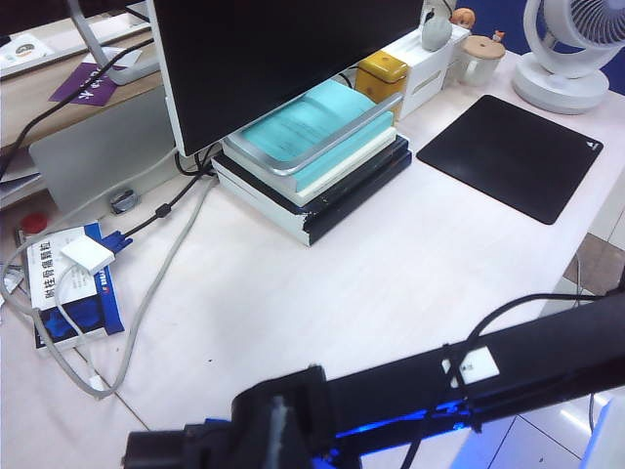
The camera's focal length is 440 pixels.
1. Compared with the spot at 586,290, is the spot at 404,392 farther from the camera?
no
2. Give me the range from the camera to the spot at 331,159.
69.8 cm.
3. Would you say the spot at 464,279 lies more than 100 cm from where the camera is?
no
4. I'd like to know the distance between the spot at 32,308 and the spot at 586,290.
The distance is about 185.4 cm.
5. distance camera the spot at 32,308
Its depth is about 56.1 cm.
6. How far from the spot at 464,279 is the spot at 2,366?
Close to 61.9 cm.
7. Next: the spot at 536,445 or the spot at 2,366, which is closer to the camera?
The spot at 2,366 is closer to the camera.
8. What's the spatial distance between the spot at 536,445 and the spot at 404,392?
~137.3 cm
